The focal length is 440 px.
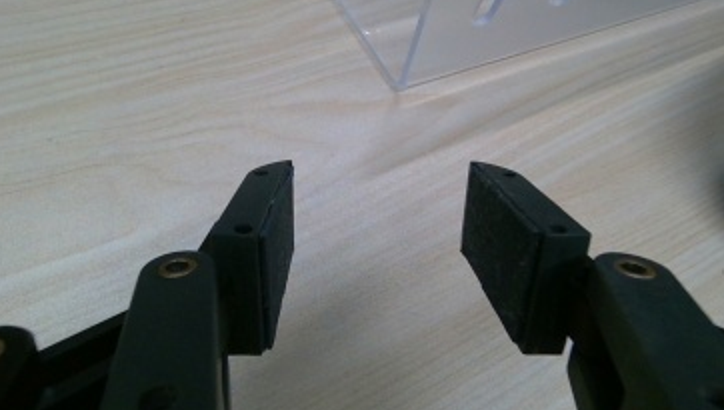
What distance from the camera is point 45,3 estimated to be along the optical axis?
174mm

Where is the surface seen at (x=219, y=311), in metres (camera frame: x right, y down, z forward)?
(-0.021, 0.016, 0.064)

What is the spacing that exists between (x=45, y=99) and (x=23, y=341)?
0.428 feet

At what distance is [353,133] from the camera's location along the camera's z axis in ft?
0.55

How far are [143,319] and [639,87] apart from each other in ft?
0.75

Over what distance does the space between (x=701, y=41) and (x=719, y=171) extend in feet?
0.29

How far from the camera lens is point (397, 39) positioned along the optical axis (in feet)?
0.64

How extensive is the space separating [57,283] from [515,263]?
126 millimetres

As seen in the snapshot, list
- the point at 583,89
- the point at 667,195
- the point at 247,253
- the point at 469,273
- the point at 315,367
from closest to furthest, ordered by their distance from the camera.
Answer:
the point at 247,253 < the point at 315,367 < the point at 469,273 < the point at 667,195 < the point at 583,89

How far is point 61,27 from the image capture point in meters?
0.17

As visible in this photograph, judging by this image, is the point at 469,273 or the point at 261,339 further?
the point at 469,273

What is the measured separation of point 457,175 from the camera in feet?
0.54

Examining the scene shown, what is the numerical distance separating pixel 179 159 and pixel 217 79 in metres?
0.04

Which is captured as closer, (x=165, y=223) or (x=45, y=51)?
(x=165, y=223)

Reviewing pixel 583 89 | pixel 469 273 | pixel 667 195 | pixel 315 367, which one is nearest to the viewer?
pixel 315 367

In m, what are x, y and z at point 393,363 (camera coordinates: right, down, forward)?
(0.009, 0.046, 0.129)

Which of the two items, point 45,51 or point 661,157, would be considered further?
point 661,157

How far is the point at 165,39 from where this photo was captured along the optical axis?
0.573ft

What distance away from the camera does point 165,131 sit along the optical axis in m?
0.15

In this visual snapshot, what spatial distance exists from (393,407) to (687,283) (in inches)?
4.63

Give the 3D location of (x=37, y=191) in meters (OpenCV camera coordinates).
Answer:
(-0.105, -0.005, 0.136)

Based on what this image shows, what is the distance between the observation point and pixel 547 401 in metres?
0.13

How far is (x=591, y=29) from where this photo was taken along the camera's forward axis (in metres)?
0.21
